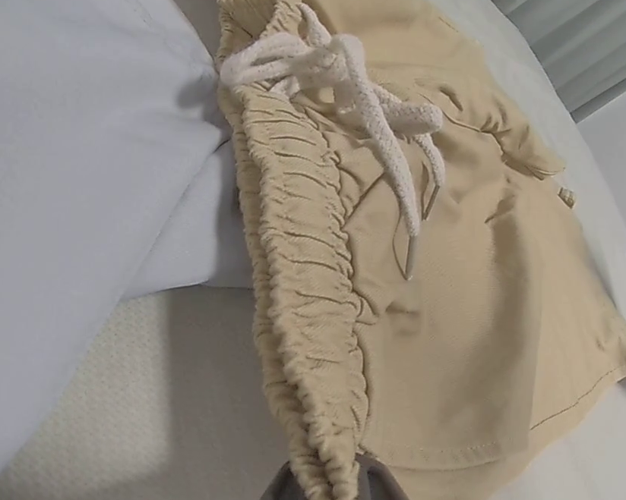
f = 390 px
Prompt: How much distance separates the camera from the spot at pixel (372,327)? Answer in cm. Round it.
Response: 11 cm

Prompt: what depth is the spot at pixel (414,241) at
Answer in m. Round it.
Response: 0.13 m

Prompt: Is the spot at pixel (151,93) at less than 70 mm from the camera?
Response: Nope

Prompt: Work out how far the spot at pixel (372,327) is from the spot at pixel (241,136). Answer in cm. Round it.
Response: 7 cm

